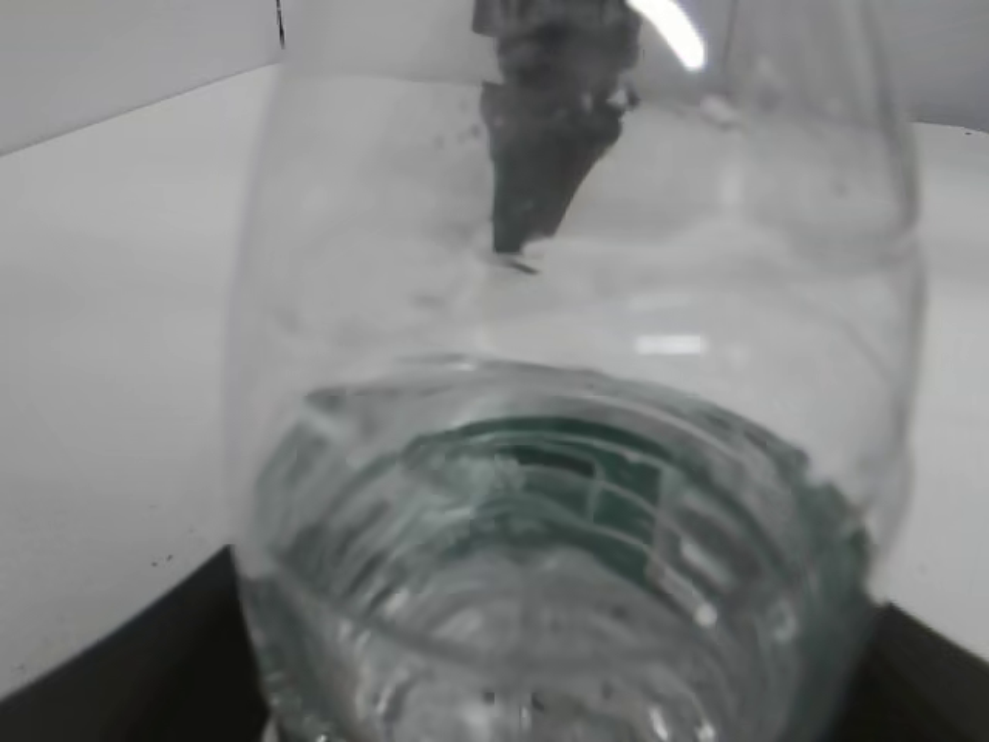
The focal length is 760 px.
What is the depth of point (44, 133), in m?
0.458
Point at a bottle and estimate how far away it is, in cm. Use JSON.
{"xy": [578, 313], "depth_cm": 30.4}
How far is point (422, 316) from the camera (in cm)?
29.5
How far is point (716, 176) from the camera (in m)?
0.420
